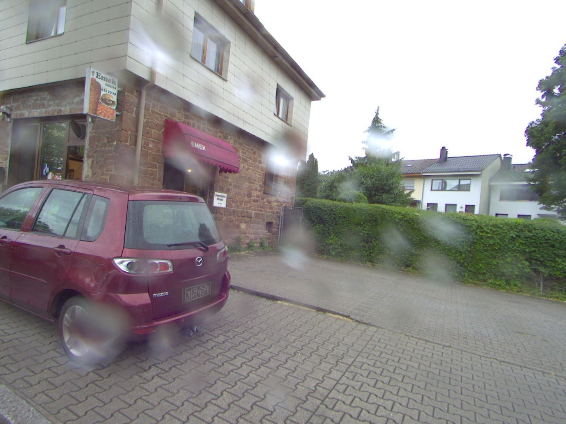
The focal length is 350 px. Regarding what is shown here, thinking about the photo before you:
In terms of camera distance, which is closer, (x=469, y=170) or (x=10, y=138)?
(x=10, y=138)

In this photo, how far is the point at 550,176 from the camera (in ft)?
82.7

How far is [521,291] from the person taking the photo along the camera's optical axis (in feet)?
34.3

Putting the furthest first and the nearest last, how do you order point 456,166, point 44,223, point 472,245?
point 456,166 → point 472,245 → point 44,223

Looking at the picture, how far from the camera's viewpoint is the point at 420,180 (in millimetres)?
42108

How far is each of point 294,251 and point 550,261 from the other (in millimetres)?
7833

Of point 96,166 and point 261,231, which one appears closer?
point 96,166

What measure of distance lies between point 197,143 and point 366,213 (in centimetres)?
674

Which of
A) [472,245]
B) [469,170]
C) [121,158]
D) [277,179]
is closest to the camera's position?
[121,158]

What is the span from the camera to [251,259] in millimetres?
10152

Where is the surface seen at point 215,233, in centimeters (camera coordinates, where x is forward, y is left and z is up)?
(365, 72, -21)

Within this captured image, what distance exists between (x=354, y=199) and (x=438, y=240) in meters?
5.48

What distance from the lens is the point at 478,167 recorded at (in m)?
38.2

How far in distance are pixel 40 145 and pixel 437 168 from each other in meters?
40.4

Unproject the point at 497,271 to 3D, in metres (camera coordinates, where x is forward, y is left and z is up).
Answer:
(10.84, -6.42, -1.74)

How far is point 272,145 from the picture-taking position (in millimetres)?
13014

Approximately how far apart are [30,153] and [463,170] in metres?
39.1

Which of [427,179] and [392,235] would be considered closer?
[392,235]

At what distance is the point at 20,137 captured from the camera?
939cm

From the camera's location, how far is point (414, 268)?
1182 centimetres

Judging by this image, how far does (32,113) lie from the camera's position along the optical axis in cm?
886

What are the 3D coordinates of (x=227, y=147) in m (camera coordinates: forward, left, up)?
(9.76, 1.55, 1.73)

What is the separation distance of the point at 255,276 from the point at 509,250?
26.5 feet
